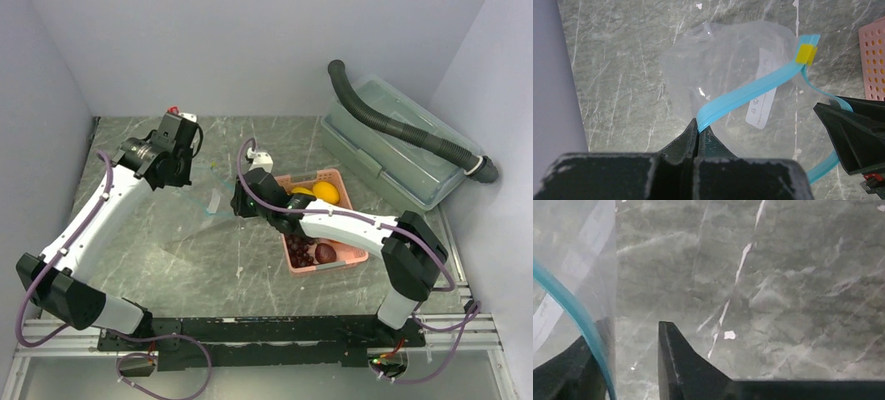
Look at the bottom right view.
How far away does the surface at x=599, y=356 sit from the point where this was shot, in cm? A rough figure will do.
Its depth is about 12 cm.

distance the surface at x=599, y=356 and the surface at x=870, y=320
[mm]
I'd say 186 mm.

